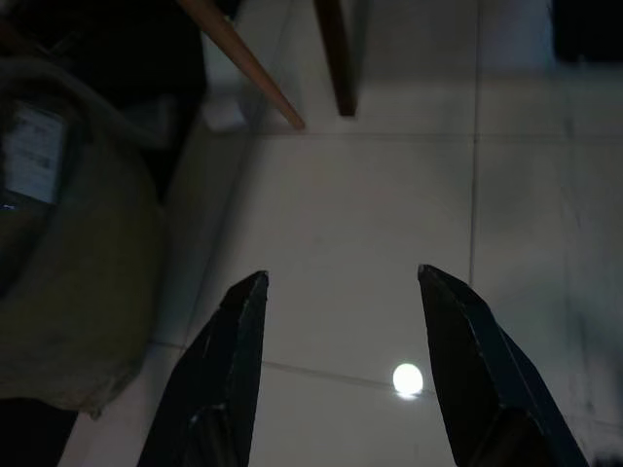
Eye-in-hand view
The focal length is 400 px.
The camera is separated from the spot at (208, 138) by 103 cm.
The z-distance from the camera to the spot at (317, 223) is 86 cm.
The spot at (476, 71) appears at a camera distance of 92 cm.
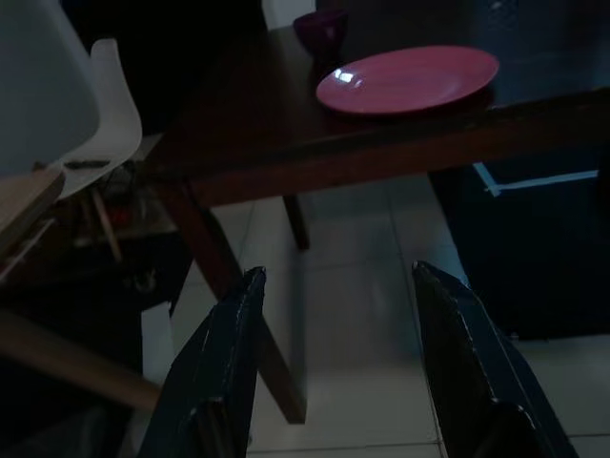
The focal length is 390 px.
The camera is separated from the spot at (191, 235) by 50 cm.
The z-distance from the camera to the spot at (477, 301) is 8 cm.
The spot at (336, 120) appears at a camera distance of 43 cm.
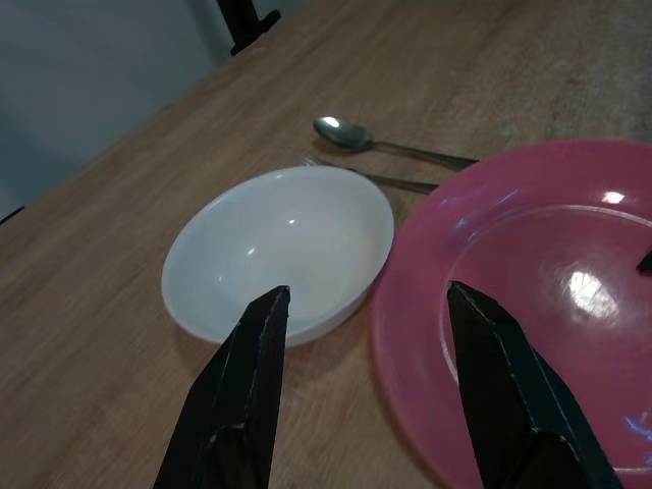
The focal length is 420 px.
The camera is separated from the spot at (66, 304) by 34 cm.
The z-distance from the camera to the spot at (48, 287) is 36 cm.
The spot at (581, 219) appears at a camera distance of 25 cm.
